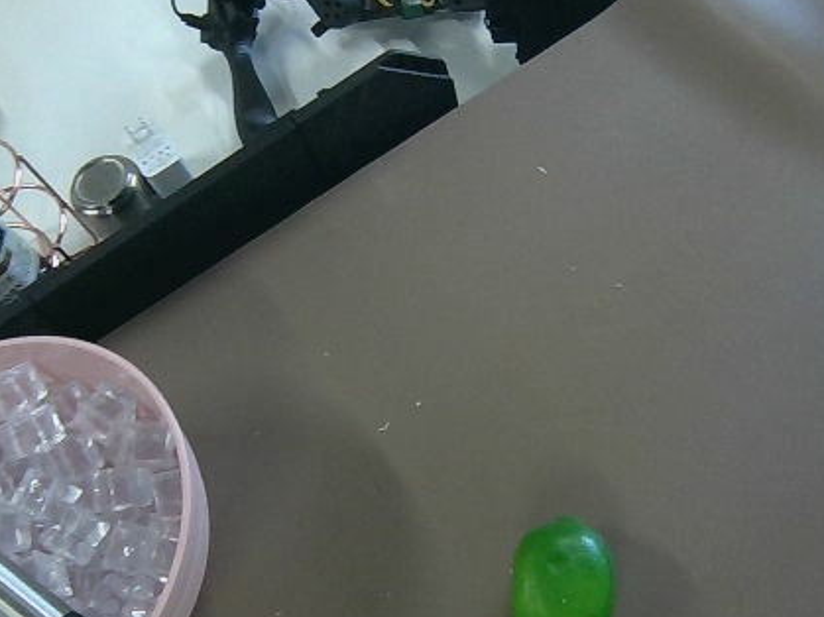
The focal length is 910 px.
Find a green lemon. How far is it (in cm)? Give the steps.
Pixel: (565, 572)
Opposite edges: (514, 595), (614, 595)
Apparent size = 614 - 514 = 100 px
Physical size ≈ 4.6 cm
Depth = focal length × physical size / apparent size = 910 × 4.6 / 100 = 41.9 cm
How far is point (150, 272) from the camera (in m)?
0.555
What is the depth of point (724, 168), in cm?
53.3
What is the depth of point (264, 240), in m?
0.574
